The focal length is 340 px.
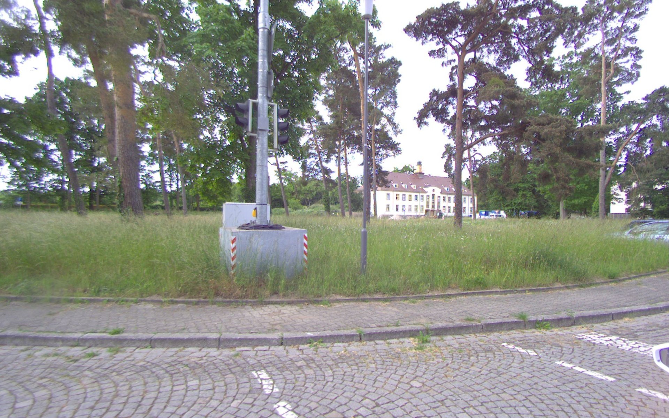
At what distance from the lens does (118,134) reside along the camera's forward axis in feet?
34.6

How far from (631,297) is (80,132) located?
88591mm

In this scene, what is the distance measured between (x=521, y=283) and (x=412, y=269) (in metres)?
2.19

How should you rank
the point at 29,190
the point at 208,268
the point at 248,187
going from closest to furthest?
the point at 208,268
the point at 248,187
the point at 29,190

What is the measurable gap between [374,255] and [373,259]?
0.52 metres

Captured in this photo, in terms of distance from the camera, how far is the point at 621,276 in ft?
26.3

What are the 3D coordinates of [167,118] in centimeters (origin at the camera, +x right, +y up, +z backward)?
(-454, 241, -920)

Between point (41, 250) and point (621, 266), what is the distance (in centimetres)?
1258

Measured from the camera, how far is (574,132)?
14445 millimetres

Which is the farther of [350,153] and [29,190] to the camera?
[29,190]

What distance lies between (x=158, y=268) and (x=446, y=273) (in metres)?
5.38

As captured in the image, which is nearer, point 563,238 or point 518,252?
point 518,252

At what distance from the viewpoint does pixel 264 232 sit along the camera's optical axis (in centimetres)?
616

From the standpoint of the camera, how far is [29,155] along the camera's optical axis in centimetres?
1664

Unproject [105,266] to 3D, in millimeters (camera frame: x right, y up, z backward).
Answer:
(-4192, -960, -6211)

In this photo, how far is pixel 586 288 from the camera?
6924mm

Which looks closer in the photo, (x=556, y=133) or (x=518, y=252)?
(x=518, y=252)

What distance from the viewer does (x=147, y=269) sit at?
20.3 ft

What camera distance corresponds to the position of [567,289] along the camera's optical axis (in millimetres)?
6804

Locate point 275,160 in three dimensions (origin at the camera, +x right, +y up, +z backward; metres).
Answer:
(-8.64, 6.80, -47.86)

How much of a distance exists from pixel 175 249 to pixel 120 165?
20.6 ft

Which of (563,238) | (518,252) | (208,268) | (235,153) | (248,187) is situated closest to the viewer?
(208,268)

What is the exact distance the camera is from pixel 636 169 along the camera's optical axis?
5179 cm
